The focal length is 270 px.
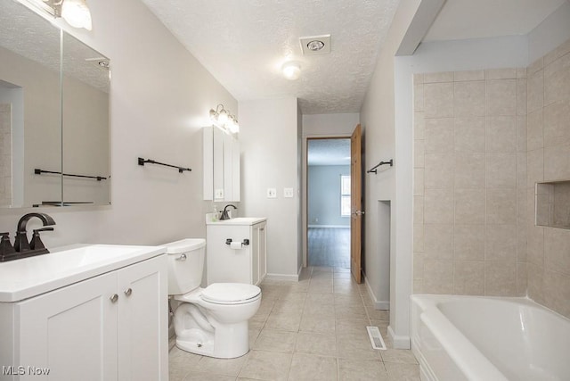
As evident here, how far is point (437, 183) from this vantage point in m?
1.87

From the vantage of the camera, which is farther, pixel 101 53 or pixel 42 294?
pixel 101 53

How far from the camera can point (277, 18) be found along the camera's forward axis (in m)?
1.91

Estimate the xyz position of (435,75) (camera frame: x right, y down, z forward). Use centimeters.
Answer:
(105, -80, 187)

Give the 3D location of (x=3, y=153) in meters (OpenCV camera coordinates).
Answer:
(-1.06, -0.14, 1.01)

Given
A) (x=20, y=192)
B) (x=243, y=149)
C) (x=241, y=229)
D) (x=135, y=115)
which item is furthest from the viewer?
(x=243, y=149)

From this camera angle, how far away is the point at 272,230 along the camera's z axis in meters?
3.53

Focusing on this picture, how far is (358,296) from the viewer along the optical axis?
116 inches

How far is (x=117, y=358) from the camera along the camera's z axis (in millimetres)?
958

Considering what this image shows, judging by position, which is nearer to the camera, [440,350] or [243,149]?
[440,350]

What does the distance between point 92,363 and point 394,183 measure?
1.87 metres

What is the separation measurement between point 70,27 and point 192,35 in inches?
38.6

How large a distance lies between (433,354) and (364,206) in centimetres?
230

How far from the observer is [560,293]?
4.92 feet

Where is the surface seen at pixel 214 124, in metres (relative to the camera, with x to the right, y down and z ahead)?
(-0.72, -0.67, 2.73)

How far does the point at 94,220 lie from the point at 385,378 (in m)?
1.87

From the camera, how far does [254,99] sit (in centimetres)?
356

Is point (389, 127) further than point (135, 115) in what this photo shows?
Yes

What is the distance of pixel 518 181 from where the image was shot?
1.80 metres

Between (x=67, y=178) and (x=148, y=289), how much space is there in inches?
26.1

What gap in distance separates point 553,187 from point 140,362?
2440 mm

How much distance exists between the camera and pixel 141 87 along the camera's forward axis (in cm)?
174

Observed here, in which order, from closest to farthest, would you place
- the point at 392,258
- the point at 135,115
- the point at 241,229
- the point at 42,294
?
1. the point at 42,294
2. the point at 135,115
3. the point at 392,258
4. the point at 241,229
